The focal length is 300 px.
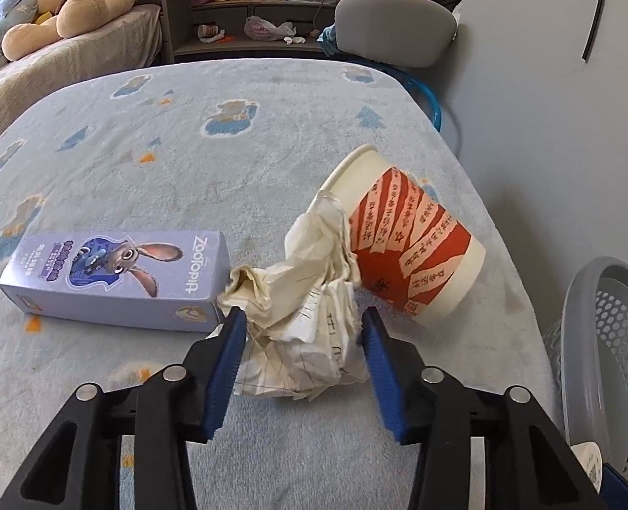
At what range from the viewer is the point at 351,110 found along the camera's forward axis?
313 millimetres

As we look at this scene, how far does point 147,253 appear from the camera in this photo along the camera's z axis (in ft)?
0.445

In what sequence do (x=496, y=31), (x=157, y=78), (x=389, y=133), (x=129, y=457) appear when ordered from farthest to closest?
(x=496, y=31), (x=157, y=78), (x=389, y=133), (x=129, y=457)

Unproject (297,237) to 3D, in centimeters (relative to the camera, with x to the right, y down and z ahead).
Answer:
(-0.6, -0.6, 11.2)

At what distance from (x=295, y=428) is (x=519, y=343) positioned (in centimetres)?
14.4

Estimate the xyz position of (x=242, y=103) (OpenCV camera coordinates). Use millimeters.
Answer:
(-80, -170, 305)

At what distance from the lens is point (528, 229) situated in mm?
515

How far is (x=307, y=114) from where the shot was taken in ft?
0.974

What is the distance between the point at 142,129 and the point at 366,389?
0.313 meters

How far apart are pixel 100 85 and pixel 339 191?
0.512m

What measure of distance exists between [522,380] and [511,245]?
1.770 ft

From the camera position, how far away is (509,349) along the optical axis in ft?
0.501

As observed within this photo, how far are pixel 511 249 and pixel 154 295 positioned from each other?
2.227 feet

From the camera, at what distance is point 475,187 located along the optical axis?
0.704 meters

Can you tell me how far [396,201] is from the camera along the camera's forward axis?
5.05 inches

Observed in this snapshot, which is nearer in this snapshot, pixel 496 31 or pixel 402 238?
pixel 402 238

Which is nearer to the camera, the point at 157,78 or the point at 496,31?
the point at 157,78

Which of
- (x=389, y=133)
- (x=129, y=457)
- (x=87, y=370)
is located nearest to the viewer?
(x=129, y=457)

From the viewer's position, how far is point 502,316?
0.167 meters

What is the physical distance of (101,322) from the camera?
0.135 m

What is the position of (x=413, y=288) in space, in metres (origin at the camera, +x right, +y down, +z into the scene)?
(0.044, 0.015, 0.129)

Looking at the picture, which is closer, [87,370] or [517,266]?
[87,370]

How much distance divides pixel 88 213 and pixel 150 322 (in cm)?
12.6
